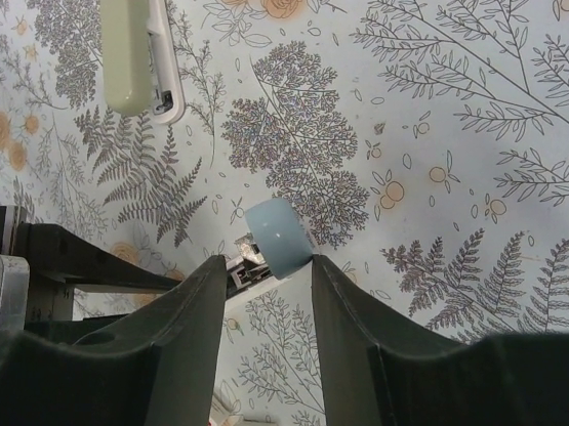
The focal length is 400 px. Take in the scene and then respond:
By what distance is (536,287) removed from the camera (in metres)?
0.202

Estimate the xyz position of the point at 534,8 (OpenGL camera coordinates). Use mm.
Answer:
(120, 98, -195)

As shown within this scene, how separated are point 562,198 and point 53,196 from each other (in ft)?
1.274

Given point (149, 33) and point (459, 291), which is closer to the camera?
point (459, 291)

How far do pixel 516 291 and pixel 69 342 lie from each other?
0.221 meters

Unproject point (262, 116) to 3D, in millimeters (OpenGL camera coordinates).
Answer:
(-14, 63, -264)

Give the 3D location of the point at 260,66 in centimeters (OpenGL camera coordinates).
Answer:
(-1.5, 9.6, -26.2)

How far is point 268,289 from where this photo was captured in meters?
0.268

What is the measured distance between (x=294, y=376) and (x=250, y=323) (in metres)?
0.046

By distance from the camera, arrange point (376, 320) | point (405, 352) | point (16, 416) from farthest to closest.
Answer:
point (376, 320) → point (405, 352) → point (16, 416)

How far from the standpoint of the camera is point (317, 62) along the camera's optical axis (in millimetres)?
245

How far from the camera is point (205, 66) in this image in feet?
0.924

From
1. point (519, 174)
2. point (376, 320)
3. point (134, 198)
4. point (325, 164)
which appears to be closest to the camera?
point (376, 320)

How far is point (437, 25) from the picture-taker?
0.703ft

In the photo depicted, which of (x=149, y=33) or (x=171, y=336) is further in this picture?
(x=149, y=33)

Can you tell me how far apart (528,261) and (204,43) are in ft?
0.793

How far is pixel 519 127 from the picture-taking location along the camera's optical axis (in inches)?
7.91

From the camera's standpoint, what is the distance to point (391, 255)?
0.764ft

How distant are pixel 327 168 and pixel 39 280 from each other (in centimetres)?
16.7

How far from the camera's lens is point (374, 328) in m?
0.080

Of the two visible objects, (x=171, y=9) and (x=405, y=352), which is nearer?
(x=405, y=352)

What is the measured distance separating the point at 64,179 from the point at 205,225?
6.46 inches

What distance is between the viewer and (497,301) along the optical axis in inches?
8.26
